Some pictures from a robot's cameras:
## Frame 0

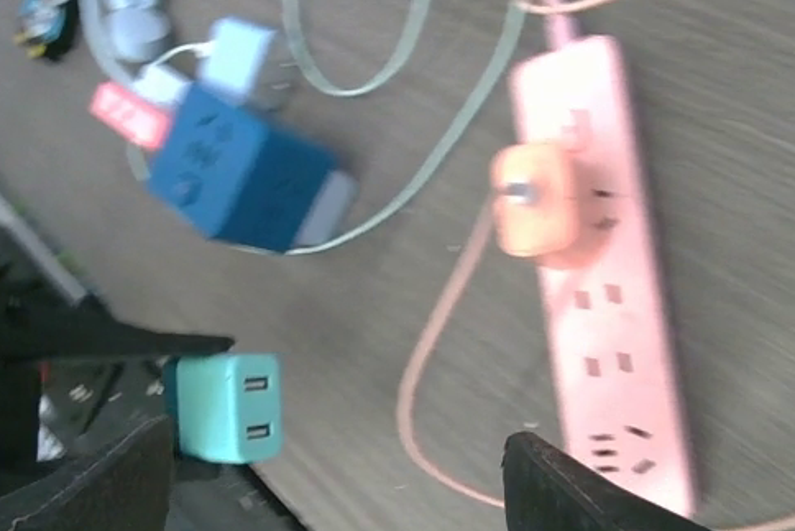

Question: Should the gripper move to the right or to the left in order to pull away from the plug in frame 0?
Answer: Right

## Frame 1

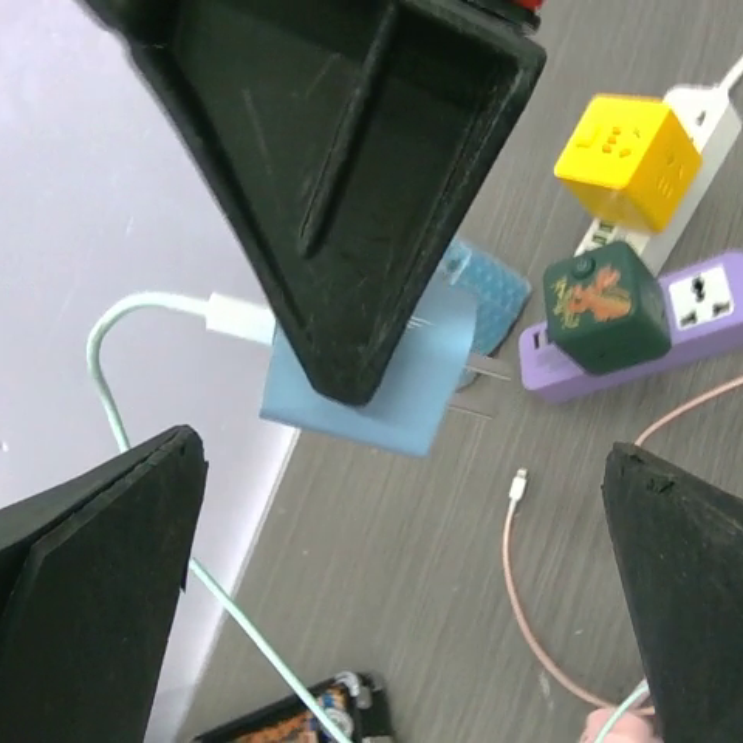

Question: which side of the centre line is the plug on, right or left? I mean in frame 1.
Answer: Right

